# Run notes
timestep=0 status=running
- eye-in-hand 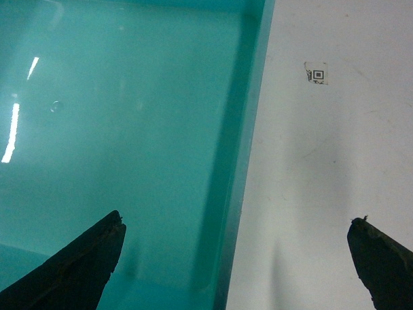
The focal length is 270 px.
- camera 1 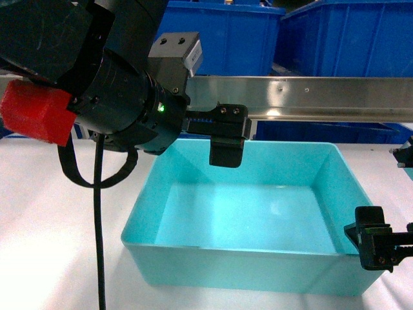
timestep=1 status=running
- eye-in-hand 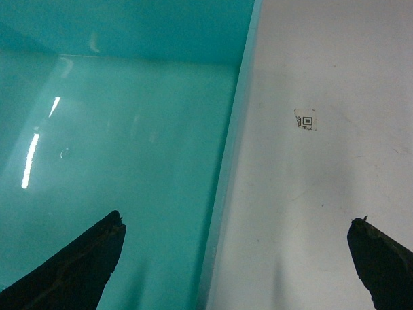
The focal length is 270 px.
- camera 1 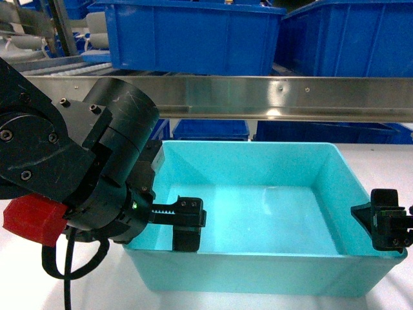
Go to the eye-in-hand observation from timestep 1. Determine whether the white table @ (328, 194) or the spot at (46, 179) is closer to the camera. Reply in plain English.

When the white table @ (328, 194) and the spot at (46, 179) are compared by distance to the camera, the closer is the white table @ (328, 194).

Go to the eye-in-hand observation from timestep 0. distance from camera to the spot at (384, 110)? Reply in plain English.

From the lens, the spot at (384, 110) is about 0.197m away.

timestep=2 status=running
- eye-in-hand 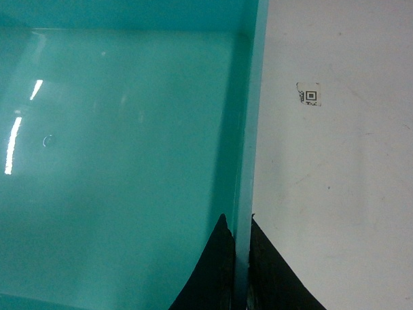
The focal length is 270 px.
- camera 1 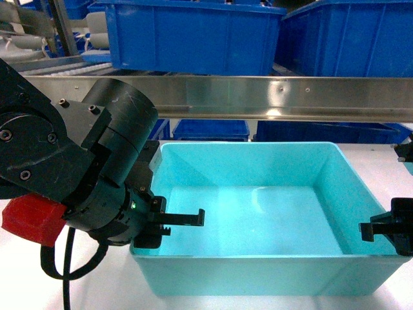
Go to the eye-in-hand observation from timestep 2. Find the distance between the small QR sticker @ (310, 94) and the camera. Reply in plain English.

The small QR sticker @ (310, 94) appears at a camera distance of 0.207m.

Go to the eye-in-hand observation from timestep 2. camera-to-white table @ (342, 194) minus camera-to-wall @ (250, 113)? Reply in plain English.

The white table @ (342, 194) is farther from the camera than the wall @ (250, 113) by 0.084m.

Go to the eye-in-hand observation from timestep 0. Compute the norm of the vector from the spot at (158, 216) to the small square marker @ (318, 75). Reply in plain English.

The small square marker @ (318, 75) lies at a distance from the spot at (158, 216) of about 0.161m.

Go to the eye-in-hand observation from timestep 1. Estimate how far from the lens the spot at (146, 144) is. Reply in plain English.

Measured from the camera, the spot at (146, 144) is 0.233m away.

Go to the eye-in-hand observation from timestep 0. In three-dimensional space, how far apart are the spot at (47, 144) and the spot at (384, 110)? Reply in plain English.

The distance of the spot at (47, 144) from the spot at (384, 110) is about 0.256m.

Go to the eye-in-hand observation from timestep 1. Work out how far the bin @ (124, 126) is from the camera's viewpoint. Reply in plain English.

The estimated depth of the bin @ (124, 126) from the camera is 0.244m.

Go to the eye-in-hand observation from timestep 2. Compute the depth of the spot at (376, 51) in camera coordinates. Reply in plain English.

The range from the camera to the spot at (376, 51) is 0.214m.

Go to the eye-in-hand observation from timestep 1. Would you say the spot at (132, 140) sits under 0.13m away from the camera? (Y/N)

N

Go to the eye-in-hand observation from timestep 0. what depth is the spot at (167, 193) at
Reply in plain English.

The z-distance from the camera to the spot at (167, 193) is 0.191m.

